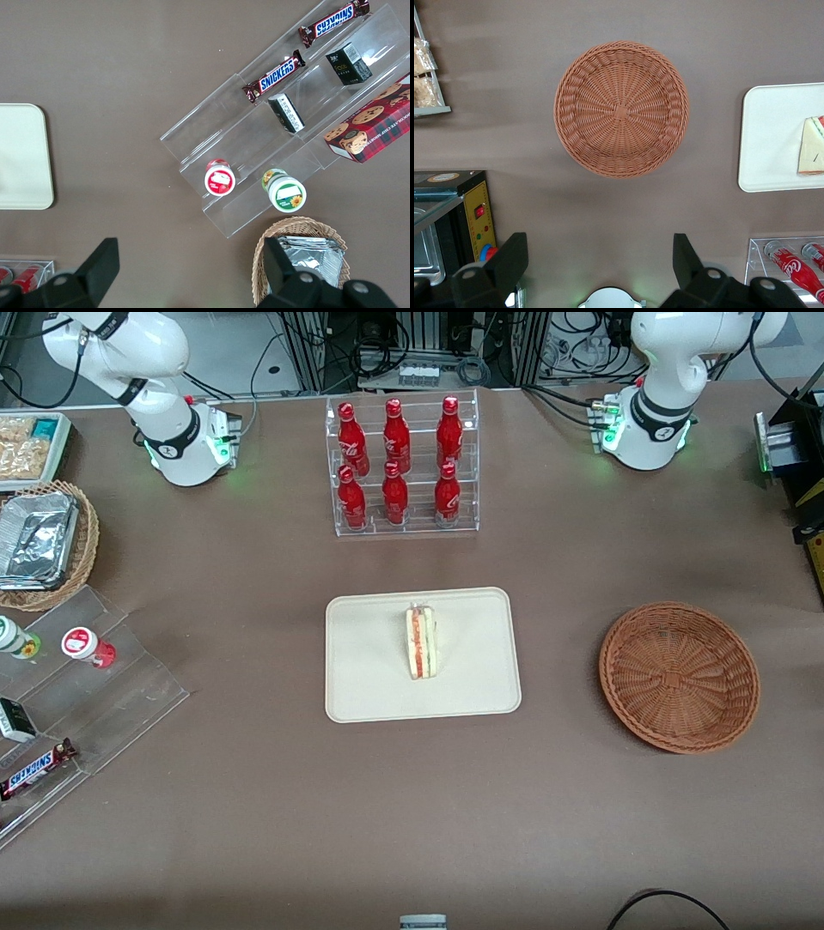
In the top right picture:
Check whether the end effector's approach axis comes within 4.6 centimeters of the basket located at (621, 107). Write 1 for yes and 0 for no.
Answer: 0
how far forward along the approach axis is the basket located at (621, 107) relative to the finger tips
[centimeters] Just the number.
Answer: 43.0
